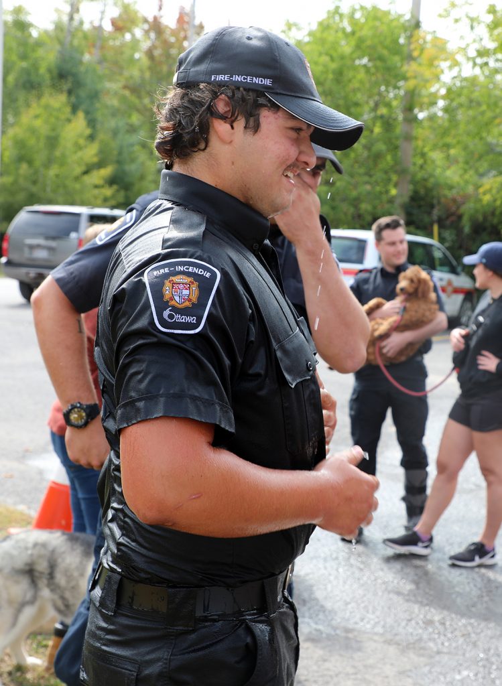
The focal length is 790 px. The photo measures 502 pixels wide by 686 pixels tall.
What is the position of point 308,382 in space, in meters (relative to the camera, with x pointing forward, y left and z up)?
(1.65, -0.12, -0.08)

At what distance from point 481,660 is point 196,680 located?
2.62 metres

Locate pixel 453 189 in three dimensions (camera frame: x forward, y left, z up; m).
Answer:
(24.33, -6.24, 4.74)

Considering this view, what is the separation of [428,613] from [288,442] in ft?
9.87

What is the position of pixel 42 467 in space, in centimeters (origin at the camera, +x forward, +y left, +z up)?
(602, 159, -95)

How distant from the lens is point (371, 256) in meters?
12.8

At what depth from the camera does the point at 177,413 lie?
133 cm

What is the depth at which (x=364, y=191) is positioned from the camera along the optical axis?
2309 cm

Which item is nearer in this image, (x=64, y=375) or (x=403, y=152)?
(x=64, y=375)

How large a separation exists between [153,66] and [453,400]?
35454 millimetres

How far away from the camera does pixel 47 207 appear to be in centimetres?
1698

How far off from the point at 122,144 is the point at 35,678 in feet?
103

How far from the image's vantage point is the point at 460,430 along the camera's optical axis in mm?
5004

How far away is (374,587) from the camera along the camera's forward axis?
14.8 ft

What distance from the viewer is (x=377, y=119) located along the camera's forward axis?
23859 millimetres

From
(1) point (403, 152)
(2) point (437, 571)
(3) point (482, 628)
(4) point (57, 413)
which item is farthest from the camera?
(1) point (403, 152)

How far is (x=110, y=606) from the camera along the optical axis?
5.38 feet

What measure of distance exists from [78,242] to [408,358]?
462 inches

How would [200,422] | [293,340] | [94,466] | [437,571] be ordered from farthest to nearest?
[437,571] → [94,466] → [293,340] → [200,422]

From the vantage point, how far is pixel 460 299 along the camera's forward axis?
51.4ft

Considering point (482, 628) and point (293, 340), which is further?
point (482, 628)

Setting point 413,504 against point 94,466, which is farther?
point 413,504

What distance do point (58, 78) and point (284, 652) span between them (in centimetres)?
3412
